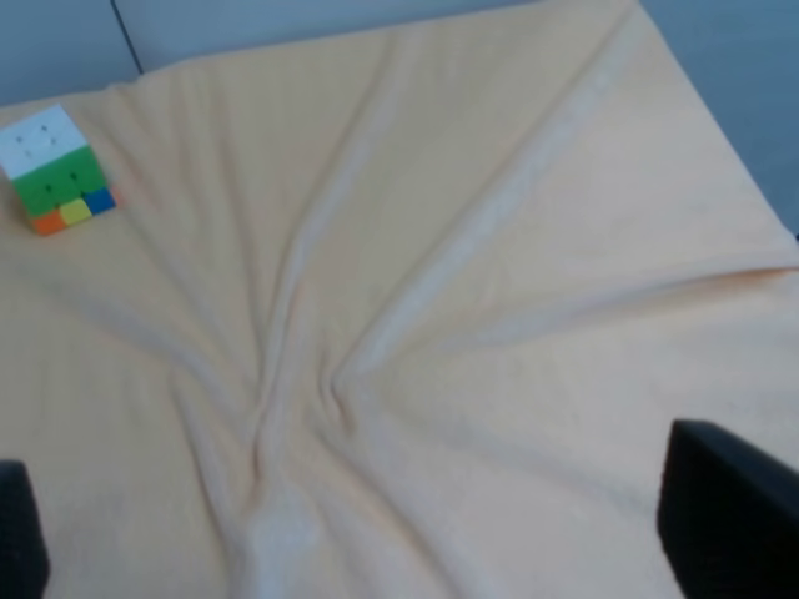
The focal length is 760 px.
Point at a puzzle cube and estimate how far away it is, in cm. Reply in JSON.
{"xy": [48, 161], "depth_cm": 49.8}
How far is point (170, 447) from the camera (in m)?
0.426
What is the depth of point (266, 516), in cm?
39.7
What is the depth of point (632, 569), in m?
0.371
